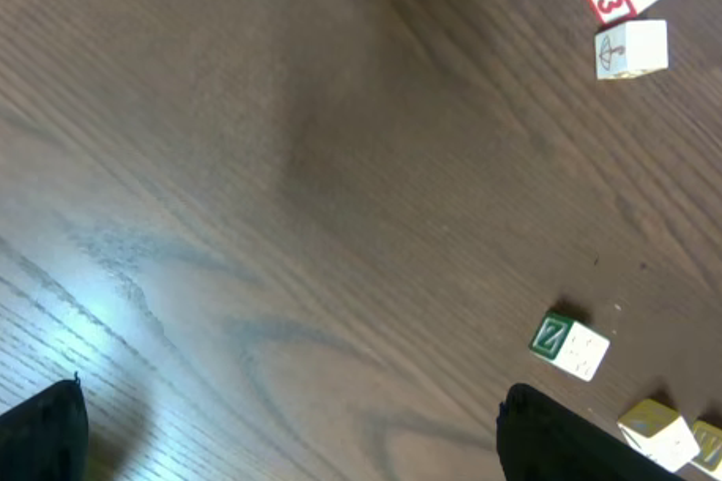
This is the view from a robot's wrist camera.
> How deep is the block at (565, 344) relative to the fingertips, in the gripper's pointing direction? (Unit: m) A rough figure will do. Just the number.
0.19
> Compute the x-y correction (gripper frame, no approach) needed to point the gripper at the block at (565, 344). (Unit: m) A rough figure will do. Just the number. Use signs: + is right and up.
(+0.17, -0.14)
